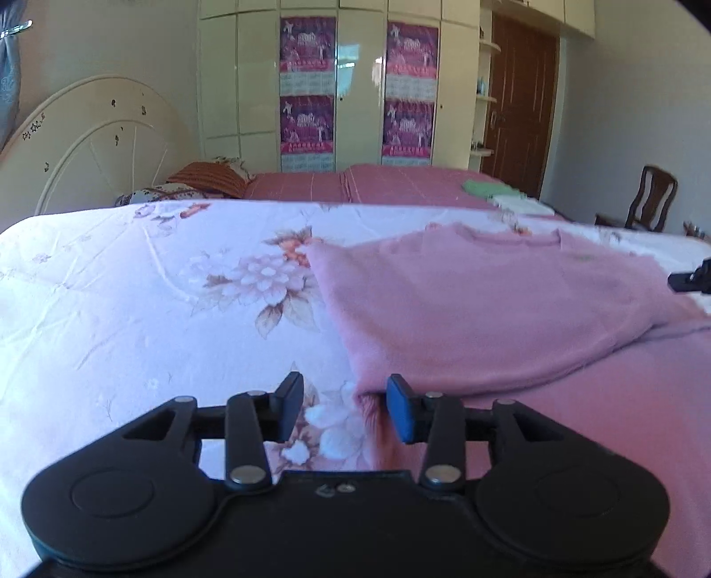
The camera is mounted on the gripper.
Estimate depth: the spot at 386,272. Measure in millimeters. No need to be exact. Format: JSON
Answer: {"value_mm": 283}
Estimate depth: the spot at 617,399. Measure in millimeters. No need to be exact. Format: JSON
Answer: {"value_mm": 158}
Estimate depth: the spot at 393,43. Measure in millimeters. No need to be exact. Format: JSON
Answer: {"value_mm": 1711}
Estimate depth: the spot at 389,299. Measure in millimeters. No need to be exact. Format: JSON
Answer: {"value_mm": 249}
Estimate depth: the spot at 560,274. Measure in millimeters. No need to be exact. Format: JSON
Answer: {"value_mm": 287}
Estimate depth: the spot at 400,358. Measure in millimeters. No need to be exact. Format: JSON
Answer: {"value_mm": 192}
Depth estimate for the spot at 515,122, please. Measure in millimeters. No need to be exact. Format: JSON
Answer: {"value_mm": 2438}
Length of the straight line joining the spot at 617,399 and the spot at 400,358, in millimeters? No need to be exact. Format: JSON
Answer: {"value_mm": 156}
